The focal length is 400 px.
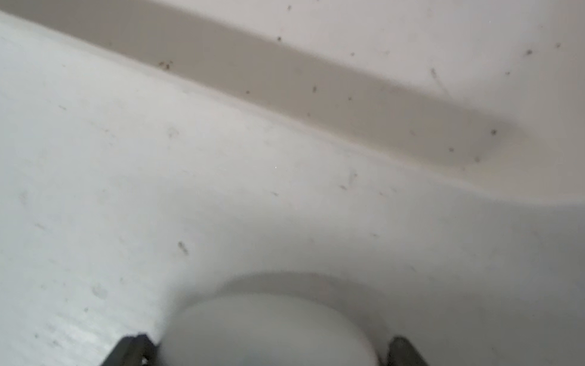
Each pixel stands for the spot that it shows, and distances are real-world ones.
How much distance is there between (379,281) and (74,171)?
0.086 meters

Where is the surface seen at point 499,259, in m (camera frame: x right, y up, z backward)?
(0.049, -0.016, -0.105)

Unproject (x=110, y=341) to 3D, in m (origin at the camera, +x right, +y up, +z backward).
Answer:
(-0.049, -0.039, -0.107)

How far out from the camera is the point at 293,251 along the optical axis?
0.106 m

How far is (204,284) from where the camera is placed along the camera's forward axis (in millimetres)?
107

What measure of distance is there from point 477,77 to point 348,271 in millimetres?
56

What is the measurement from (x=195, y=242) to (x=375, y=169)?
5.0 centimetres

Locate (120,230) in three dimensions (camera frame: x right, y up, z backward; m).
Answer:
(-0.047, -0.012, -0.108)

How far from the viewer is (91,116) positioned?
0.108 meters

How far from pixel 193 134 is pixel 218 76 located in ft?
0.054

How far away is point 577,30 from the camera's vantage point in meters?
0.104

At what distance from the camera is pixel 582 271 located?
10.4 cm

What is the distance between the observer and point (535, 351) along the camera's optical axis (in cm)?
10.5

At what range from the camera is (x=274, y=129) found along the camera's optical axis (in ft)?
0.348

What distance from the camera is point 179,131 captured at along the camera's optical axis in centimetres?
10.7

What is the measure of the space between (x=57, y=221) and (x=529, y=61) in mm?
131

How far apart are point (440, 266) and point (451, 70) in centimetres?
4.6

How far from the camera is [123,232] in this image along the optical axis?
108mm
